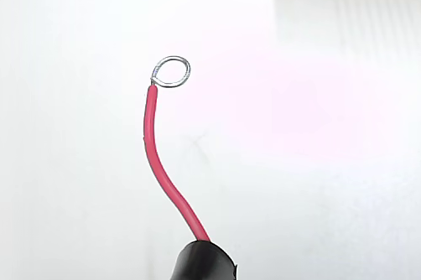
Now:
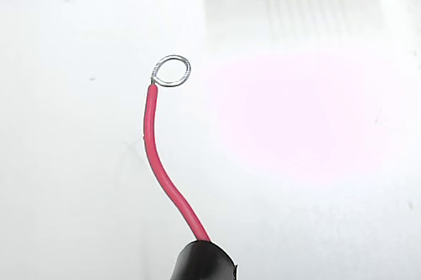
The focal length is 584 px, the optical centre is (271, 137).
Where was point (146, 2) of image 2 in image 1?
out of view
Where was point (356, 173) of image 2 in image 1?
[417, 182]
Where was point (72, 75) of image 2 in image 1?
[134, 65]
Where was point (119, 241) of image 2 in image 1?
[174, 237]
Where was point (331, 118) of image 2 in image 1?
[395, 126]
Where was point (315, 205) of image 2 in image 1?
[375, 213]
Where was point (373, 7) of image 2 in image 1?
out of view
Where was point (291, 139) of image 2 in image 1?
[355, 145]
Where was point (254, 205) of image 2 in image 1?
[314, 209]
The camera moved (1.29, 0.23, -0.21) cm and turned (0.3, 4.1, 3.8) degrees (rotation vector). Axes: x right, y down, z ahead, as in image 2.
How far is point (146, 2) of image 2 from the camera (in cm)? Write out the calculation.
In image 1: out of view, so can't triangulate
Estimated depth: about 36.9 cm
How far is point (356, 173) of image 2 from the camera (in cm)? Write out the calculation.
In image 1: (417, 182)
Lens distortion: too large to triangulate
Estimated depth: about 33.1 cm
